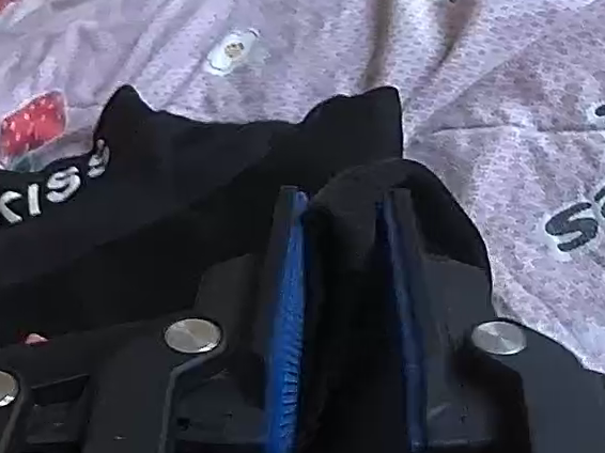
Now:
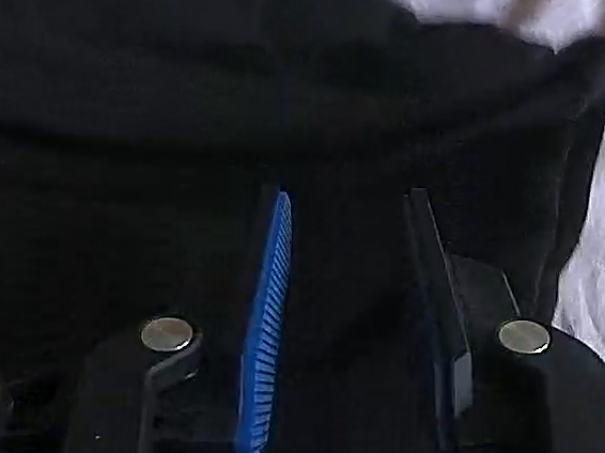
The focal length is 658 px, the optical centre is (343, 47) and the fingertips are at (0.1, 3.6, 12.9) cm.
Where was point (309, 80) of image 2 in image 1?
[220, 218]
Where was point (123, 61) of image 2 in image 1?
[79, 270]
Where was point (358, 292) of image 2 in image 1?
[338, 356]
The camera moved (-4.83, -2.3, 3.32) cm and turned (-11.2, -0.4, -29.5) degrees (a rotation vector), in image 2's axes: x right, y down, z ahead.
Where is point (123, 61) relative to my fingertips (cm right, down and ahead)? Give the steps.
Match in image 1: (79, 270)
Lens distortion: too large to triangulate
Depth by eye ~ 20.7 cm
Right of the camera ~ -7.2 cm
Down from the camera ~ 0.5 cm
Offset = (right, down, depth) - fingertips = (-7.2, 0.5, 20.7) - (0.1, 3.6, 12.9) = (-7.3, -3.1, 7.8) cm
Is that point where the fingertips would close? no
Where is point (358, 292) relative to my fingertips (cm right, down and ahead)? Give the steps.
Match in image 1: (338, 356)
Lens distortion: too large to triangulate
Depth by eye ~ 15.6 cm
Right of the camera ~ 0.4 cm
Down from the camera ~ 6.1 cm
Offset = (right, down, depth) - fingertips = (0.4, 6.1, 15.6) - (0.1, 3.6, 12.9) = (0.3, 2.5, 2.7) cm
Is that point where the fingertips would close? no
